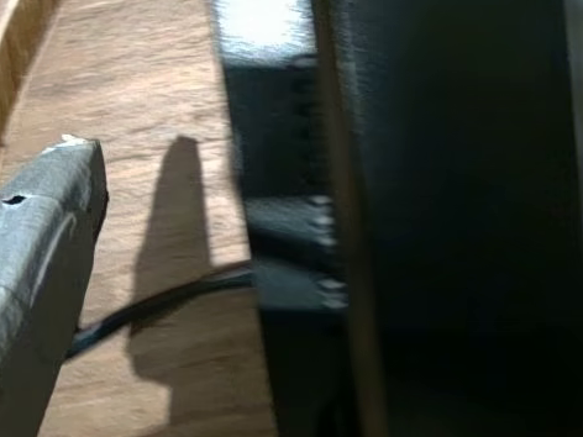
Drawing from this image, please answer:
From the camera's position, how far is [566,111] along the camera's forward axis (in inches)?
4.60

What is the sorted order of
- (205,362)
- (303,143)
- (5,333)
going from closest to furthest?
(5,333), (303,143), (205,362)

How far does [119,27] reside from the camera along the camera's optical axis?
0.615 feet

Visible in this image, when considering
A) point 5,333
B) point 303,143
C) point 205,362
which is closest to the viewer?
point 5,333

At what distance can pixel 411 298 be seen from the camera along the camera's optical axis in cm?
12.3

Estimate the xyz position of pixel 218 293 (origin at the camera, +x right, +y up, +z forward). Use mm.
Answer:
(-17, -18, 191)

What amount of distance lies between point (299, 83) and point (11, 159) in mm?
88

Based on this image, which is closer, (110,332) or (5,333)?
(5,333)

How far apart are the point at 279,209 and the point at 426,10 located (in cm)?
4.6

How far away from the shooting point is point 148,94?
0.619ft

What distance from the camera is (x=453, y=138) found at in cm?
11.9

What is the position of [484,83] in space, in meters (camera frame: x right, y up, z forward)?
(0.029, 0.020, 0.117)

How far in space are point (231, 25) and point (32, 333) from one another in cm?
6.4

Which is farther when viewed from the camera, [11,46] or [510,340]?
[11,46]

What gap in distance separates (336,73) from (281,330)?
52mm

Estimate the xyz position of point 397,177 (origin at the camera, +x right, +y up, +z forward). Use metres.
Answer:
(0.016, 0.006, 0.120)

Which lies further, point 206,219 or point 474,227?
point 206,219

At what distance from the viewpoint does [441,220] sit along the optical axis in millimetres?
121

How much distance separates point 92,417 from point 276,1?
119 millimetres

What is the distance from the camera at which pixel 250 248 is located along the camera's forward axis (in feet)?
0.482

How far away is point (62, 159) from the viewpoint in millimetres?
125

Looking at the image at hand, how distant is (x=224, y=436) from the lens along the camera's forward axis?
0.196m

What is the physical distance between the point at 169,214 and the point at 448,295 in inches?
3.48
